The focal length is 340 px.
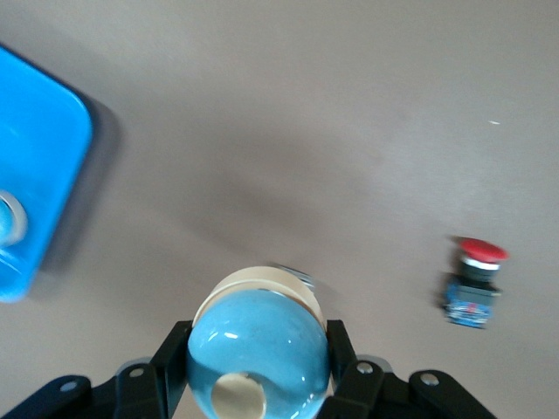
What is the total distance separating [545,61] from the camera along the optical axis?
0.293 meters

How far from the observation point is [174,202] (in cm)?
37.0

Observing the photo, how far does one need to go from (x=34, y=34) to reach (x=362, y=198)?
1.278 feet

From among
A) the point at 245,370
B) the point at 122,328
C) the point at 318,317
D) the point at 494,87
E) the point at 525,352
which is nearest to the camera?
the point at 245,370

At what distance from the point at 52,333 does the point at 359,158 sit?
0.435m

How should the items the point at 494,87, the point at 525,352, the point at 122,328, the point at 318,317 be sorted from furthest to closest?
1. the point at 122,328
2. the point at 525,352
3. the point at 494,87
4. the point at 318,317

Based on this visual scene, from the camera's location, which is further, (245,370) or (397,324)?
(397,324)

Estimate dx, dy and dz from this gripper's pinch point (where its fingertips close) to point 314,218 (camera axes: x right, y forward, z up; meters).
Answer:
(0.044, 0.186, 0.052)

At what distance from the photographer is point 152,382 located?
4.17 inches

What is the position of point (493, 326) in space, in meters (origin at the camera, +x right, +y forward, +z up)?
(0.215, 0.340, -0.118)

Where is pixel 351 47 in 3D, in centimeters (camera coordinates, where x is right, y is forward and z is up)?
(6.6, 31.5, 15.3)

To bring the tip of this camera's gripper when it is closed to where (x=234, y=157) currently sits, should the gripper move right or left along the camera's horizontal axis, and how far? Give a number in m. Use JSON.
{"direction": "left", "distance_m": 0.038}

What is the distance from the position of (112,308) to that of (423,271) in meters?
0.360

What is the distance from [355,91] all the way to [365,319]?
0.769 ft

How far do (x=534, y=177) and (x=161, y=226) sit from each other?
0.379 m

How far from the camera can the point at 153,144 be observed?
36.2 centimetres

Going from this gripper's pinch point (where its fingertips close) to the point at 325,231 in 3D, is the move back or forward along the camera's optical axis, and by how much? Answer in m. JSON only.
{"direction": "forward", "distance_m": 0.186}

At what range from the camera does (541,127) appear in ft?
0.990

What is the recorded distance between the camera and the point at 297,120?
1.098ft

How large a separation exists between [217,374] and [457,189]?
290 millimetres

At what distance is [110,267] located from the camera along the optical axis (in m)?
0.398

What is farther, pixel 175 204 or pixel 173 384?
pixel 175 204

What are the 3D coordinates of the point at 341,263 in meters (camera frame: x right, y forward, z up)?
(0.062, 0.353, -0.055)

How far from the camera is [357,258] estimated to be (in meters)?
0.350

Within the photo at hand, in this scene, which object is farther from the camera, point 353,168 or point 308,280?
point 308,280

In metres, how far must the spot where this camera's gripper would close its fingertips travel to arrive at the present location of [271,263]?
0.201

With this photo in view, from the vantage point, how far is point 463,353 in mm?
350
